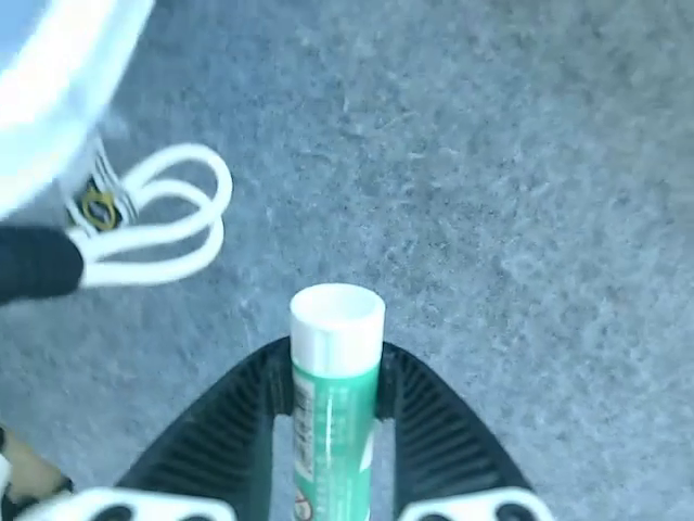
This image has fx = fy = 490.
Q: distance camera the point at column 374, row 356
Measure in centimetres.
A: 11.6 centimetres
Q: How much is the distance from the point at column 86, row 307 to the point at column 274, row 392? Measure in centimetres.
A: 16.4 centimetres
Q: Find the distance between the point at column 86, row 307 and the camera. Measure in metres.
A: 0.233 metres
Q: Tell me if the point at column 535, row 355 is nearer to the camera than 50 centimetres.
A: yes
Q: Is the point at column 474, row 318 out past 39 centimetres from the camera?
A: no
